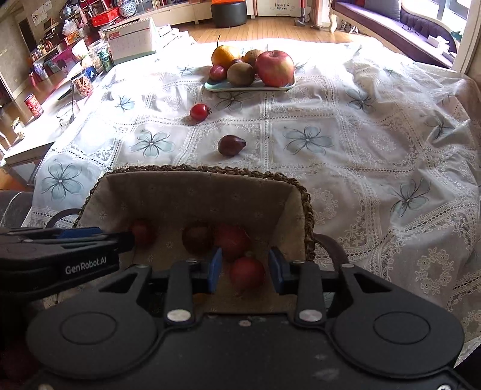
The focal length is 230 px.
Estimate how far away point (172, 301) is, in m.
0.063
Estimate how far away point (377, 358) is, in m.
0.036
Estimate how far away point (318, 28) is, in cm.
179.3
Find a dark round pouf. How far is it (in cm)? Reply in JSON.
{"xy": [229, 13], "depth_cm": 173.1}
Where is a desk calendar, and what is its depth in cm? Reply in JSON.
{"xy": [132, 39], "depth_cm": 70.6}
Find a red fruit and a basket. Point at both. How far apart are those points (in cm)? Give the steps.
Red fruit: pixel (246, 273), depth ≈ 21.1 cm
Basket: pixel (192, 174), depth ≈ 20.6 cm
Offset in the image plane ≈ 10.9 cm
Depth offset = 21.1 - 20.6 = 0.5 cm
Total distance = √(offset in the image plane² + depth offset²) = √(10.9² + 0.5²) = 10.9 cm
